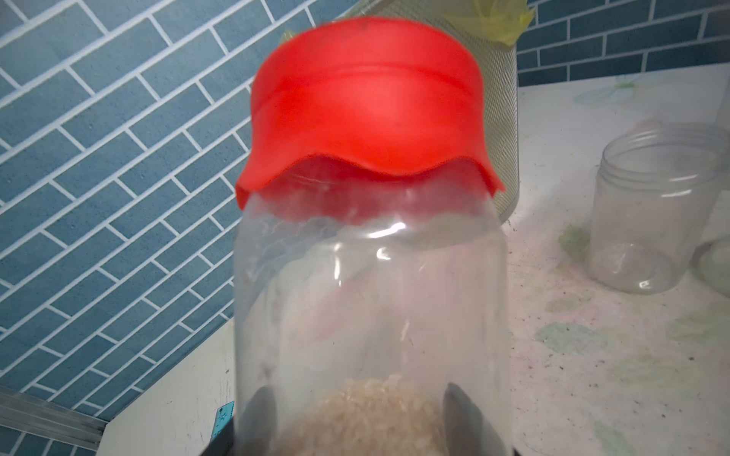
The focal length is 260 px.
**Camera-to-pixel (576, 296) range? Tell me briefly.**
25.6 centimetres or so.

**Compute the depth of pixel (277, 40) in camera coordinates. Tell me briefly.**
Somewhere near 42.4 centimetres.

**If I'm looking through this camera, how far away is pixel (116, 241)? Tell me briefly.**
Roughly 39.2 centimetres from the viewpoint.

